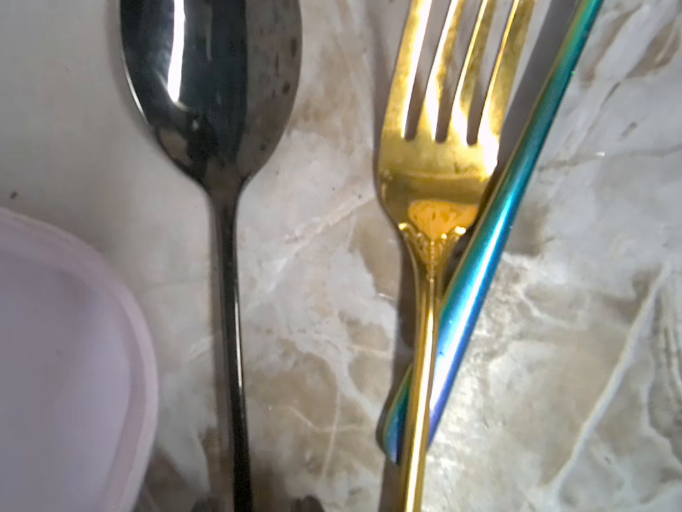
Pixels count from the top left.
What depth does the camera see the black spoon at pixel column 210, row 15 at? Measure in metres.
~0.082 metres
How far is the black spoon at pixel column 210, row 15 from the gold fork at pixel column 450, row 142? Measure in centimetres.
~5.8 centimetres
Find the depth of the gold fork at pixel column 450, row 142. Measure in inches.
~4.1 inches
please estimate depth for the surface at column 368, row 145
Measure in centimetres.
~10.3 centimetres
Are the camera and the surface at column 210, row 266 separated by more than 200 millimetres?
No
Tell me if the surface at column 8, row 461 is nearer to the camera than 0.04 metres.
No
